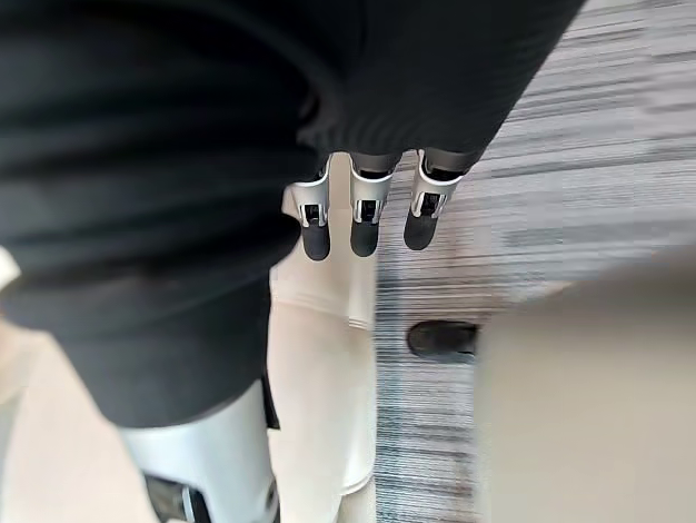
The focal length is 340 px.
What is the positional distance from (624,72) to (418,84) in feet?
2.37

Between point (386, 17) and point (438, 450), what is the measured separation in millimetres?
605

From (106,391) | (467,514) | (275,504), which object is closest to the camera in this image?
(106,391)

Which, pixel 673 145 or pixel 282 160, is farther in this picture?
pixel 673 145

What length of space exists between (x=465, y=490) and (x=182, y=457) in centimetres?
59.5

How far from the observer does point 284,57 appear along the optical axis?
2.10 inches

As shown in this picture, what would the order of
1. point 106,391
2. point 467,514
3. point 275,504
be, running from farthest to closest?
point 467,514 > point 275,504 > point 106,391

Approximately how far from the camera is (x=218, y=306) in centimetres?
6.2

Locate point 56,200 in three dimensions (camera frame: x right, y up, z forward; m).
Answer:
(-0.041, 0.008, 0.046)

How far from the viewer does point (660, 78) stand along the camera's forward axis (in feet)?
1.82

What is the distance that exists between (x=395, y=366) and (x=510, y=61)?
0.55 metres

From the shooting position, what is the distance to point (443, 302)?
56.9cm

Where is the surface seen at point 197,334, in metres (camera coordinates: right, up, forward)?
(-0.028, -0.014, 0.062)

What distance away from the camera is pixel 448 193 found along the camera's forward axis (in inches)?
5.58

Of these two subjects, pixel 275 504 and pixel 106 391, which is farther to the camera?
pixel 275 504

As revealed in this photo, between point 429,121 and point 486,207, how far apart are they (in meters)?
0.55

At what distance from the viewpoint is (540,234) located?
0.55 metres

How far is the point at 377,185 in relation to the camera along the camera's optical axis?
15.5 cm

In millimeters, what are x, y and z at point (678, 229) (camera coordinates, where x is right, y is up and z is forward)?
(488, 46, 504)

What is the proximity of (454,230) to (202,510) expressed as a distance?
1.868 ft

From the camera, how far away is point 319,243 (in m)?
0.17

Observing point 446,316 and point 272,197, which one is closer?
point 272,197

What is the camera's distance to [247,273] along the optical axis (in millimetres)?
63
